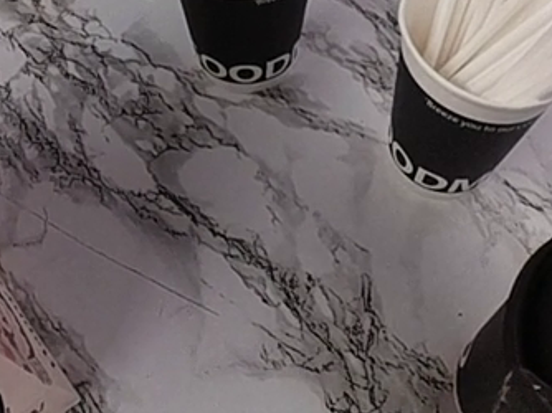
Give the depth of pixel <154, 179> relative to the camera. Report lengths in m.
0.326
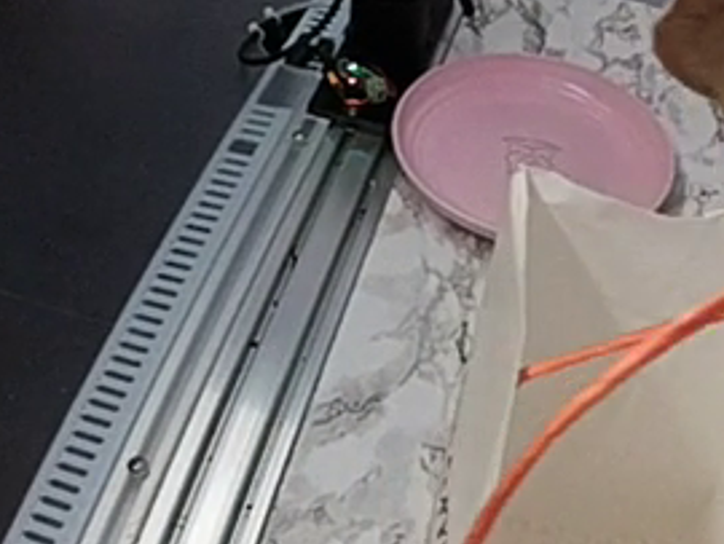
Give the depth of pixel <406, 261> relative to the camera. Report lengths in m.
0.584
